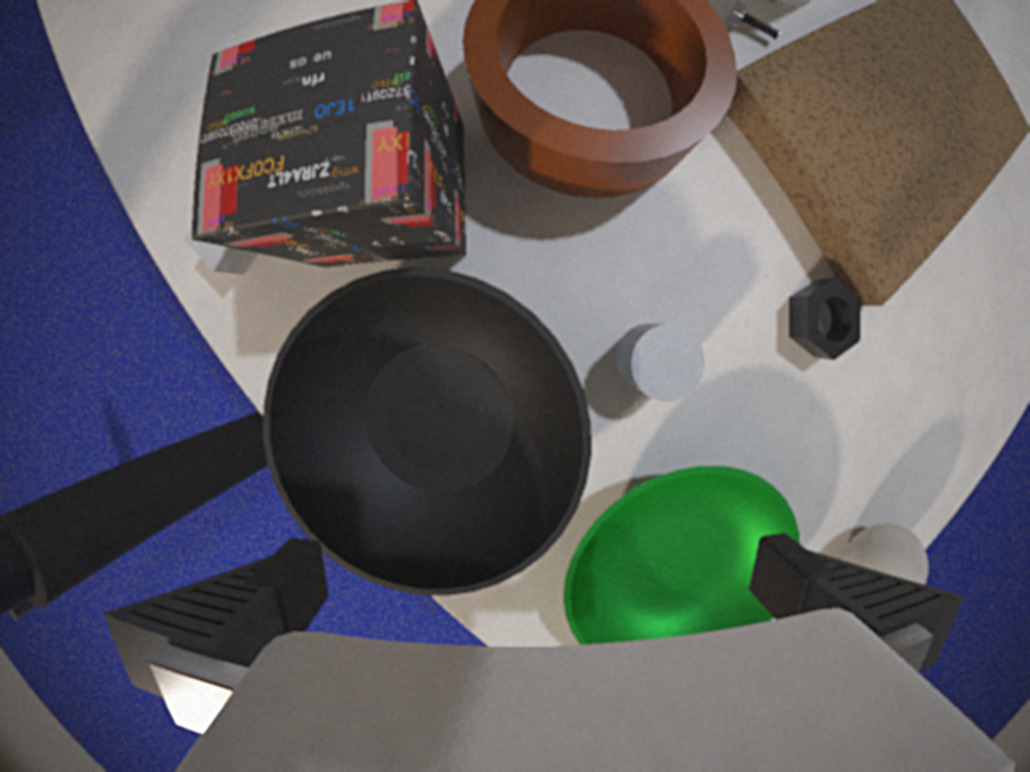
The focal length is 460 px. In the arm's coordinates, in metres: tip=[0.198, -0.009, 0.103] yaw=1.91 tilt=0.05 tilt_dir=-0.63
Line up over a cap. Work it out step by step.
Cap: at (660, 361)
Where the gripper would land: (540, 469)
Offset right in the picture ≈ 0.043 m
Offset up in the picture ≈ 0.045 m
Picture right, in the arm's axes = (cos(yaw), sin(yaw)) = (cos(1.91), sin(1.91)) = (-0.333, 0.943)
Picture up, in the arm's axes = (-sin(yaw), cos(yaw)) = (-0.943, -0.333)
Move = offset right · picture right + offset up · picture up = 0.043 · (-0.333, 0.943) + 0.045 · (-0.943, -0.333) = (-0.057, 0.026) m
New position = tip + move = (0.198, -0.009) + (-0.057, 0.026) = (0.141, 0.017) m
Length of the move = √((-0.057)² + 0.026²) = 0.063 m
Lined up already (within 0.02 m)? 0.063 ≥ 0.02, so no
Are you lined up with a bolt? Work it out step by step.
Bolt: at (749, 20)
Where the gripper would land: (540, 469)
Offset right in the picture ≈ 0.103 m
Offset up in the picture ≈ 0.216 m
Picture right, in the arm's axes = (cos(yaw), sin(yaw)) = (cos(1.91), sin(1.91)) = (-0.333, 0.943)
Picture up, in the arm's axes = (-sin(yaw), cos(yaw)) = (-0.943, -0.333)
Move = offset right · picture right + offset up · picture up = 0.103 · (-0.333, 0.943) + 0.216 · (-0.943, -0.333) = (-0.238, 0.025) m
New position = tip + move = (0.198, -0.009) + (-0.238, 0.025) = (-0.040, 0.016) m
Length of the move = √((-0.238)² + 0.025²) = 0.239 m
Lined up (within 0.02 m)? 0.239 ≥ 0.02, so no
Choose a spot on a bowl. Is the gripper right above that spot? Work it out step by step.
Bowl: at (427, 431)
Where the gripper would land: (540, 469)
Offset right in the picture ≈ -0.048 m
Offset up in the picture ≈ 0.012 m
Picture right, in the arm's axes = (cos(yaw), sin(yaw)) = (cos(1.91), sin(1.91)) = (-0.333, 0.943)
Picture up, in the arm's axes = (-sin(yaw), cos(yaw)) = (-0.943, -0.333)
Move = offset right · picture right + offset up · picture up = -0.048 · (-0.333, 0.943) + 0.012 · (-0.943, -0.333) = (0.005, -0.049) m
New position = tip + move = (0.198, -0.009) + (0.005, -0.049) = (0.203, -0.058) m
Length of the move = √(0.005² + (-0.049)²) = 0.049 m
Lined up (within 0.02 m)? 0.049 ≥ 0.02, so no
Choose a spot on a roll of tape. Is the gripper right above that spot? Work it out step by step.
Roll of tape: at (585, 151)
Where the gripper would land: (540, 469)
Offset right in the picture ≈ 0.013 m
Offset up in the picture ≈ 0.114 m
Picture right, in the arm's axes = (cos(yaw), sin(yaw)) = (cos(1.91), sin(1.91)) = (-0.333, 0.943)
Picture up, in the arm's axes = (-sin(yaw), cos(yaw)) = (-0.943, -0.333)
Move = offset right · picture right + offset up · picture up = 0.013 · (-0.333, 0.943) + 0.114 · (-0.943, -0.333) = (-0.112, -0.026) m
New position = tip + move = (0.198, -0.009) + (-0.112, -0.026) = (0.086, -0.035) m
Length of the move = √((-0.112)² + (-0.026)²) = 0.115 m
Lined up (within 0.02 m)? 0.115 ≥ 0.02, so no
